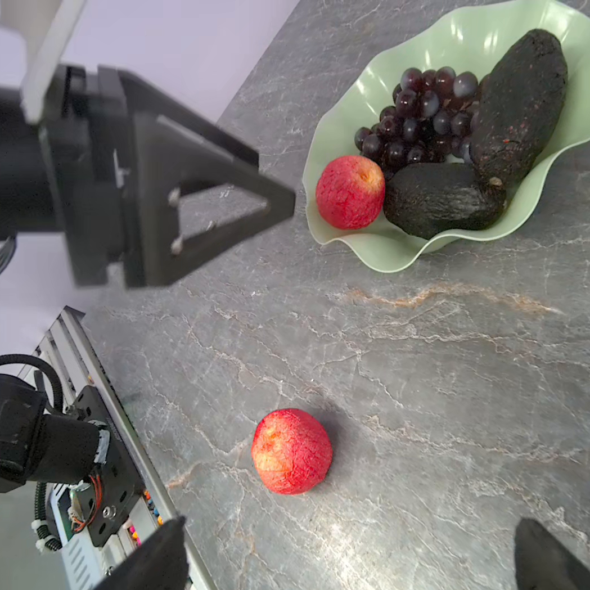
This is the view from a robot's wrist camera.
How far apart are the fingertips and the avocado at pixel (525, 90) in millimeters?

About 244 mm.

left or right to line up w/ the fruit bowl at pixel (472, 36)?

Right.

how far forward along the gripper's pointing direction is the fruit bowl at pixel (472, 36) relative to the finger tips
I need it in millimeters.

About 314 mm.

